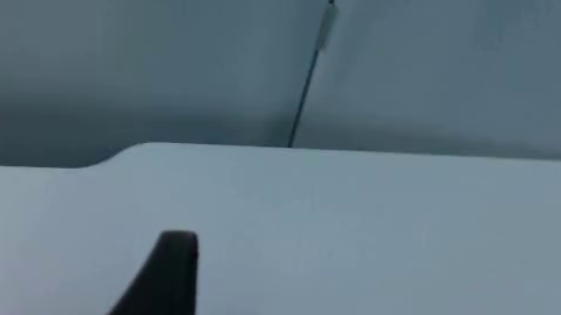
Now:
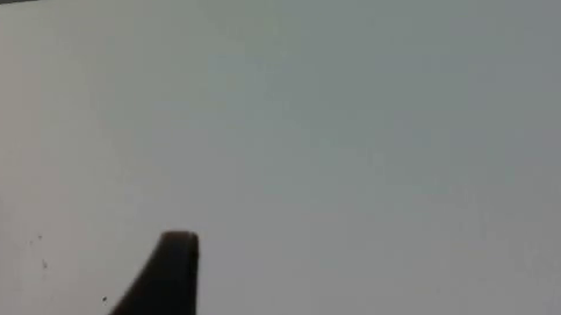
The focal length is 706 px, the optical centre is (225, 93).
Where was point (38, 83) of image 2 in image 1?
[31, 280]
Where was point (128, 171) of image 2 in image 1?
out of view
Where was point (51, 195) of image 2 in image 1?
out of view
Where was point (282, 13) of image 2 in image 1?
[301, 233]
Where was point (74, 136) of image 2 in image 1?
out of view
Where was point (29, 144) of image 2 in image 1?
out of view
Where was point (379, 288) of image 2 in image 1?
out of view
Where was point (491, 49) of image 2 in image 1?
out of view
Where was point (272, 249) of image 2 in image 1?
out of view
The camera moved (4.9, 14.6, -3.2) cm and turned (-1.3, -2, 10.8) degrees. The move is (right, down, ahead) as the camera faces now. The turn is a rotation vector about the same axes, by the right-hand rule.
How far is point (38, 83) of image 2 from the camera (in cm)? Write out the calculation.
In image 1: (31, 280)
Lens distortion: small
Corrected for the turn = (31, 280) rotated by (1.3, 2, -10.8) degrees = (95, 292)
Parallax in y = 292 - 83 = 209 px
Pixels from centre = 292 - 93 = 199 px
Depth = (focal length · move down - pixels from centre · move ahead) / parallax = (706 · 14.6 - 199 · (-3.2)) / 209 = (10307.6 - (-636.8)) / 209 = 10944.4 / 209 = 52.4 cm
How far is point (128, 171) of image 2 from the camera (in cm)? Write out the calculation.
In image 1: out of view, so can't triangulate
Estimated depth ≈ 46.8 cm
